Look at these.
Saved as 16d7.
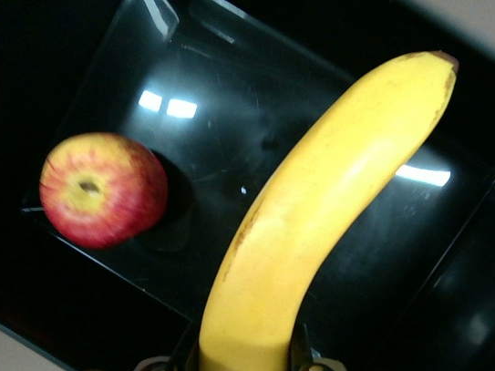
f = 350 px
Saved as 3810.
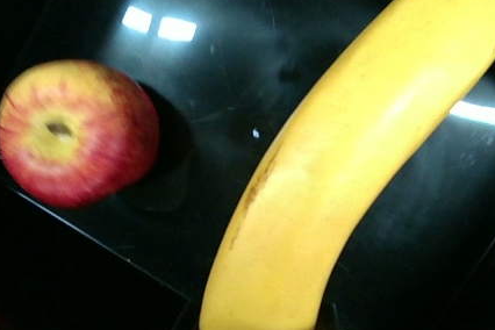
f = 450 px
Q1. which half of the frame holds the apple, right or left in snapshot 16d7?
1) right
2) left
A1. 2

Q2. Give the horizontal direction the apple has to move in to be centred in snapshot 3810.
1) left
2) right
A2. 2

